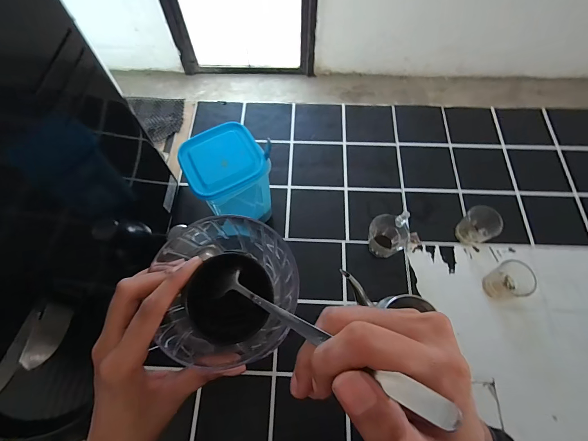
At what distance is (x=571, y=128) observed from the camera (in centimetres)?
68.2

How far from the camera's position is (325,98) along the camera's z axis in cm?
218.8

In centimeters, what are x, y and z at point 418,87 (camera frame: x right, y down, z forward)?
(85.4, -90.8, 216.9)

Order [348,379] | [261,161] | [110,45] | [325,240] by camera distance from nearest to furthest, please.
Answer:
[348,379] → [261,161] → [325,240] → [110,45]

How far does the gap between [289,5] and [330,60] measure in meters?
0.418

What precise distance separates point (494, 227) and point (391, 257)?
6.30 inches

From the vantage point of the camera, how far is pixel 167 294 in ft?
0.721

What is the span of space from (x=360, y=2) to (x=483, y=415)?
6.601ft

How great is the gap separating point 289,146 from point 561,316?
20.12 inches

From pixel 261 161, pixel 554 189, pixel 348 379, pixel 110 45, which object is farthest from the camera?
pixel 110 45

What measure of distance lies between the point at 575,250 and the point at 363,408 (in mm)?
565

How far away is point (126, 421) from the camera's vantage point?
0.711 feet

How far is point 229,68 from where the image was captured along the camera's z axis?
85.76 inches

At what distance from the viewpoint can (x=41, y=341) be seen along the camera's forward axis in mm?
346

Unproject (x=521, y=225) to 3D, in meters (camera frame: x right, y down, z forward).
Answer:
(0.385, 0.009, 0.536)

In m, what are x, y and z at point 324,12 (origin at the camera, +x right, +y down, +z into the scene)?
(0.175, -1.200, 1.827)

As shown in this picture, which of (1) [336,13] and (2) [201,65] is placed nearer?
(1) [336,13]

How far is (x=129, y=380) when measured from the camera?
212 millimetres

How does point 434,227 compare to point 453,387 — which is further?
point 434,227

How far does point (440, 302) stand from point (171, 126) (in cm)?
58.0

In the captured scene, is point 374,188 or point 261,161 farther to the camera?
point 374,188

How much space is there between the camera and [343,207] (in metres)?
0.547

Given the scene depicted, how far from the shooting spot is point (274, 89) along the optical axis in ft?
6.996
